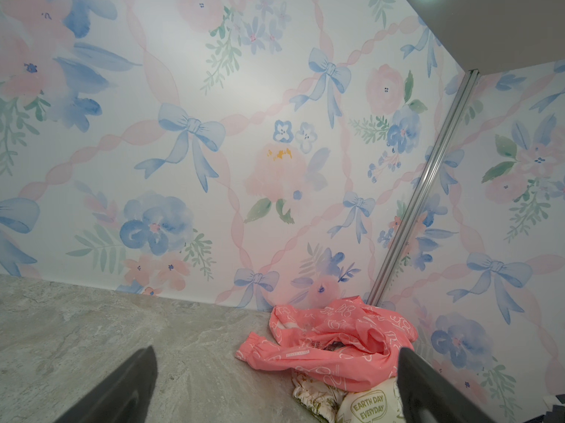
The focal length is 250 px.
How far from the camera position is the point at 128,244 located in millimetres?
532

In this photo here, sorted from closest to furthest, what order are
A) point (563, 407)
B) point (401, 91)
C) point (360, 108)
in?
1. point (563, 407)
2. point (360, 108)
3. point (401, 91)

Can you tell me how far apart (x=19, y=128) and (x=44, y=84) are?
0.083 meters

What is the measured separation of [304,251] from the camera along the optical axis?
30.51 inches

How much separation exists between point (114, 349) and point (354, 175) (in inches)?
28.39

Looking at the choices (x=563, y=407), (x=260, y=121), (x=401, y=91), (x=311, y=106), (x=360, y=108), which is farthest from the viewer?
(x=401, y=91)

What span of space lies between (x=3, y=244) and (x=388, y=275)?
1057mm

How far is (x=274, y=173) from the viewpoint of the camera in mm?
671

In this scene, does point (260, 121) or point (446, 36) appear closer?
point (260, 121)

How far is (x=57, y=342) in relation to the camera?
34.4 centimetres

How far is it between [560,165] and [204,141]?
0.896m

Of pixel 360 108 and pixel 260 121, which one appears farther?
pixel 360 108

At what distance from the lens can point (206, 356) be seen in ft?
1.458

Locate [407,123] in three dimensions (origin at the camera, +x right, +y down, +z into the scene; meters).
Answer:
(0.416, -0.274, 0.853)

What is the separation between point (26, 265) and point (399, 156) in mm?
1019

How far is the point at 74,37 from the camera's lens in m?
0.426

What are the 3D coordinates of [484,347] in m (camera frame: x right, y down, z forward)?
(0.547, 0.346, 0.680)

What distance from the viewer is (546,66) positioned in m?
0.753

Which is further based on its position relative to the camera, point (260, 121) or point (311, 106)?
point (311, 106)

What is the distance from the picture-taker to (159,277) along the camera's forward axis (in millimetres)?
578

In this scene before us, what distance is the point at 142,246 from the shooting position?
54.8 cm

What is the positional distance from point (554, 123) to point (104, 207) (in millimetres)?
1131

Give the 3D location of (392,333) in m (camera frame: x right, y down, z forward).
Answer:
(0.213, 0.223, 0.482)
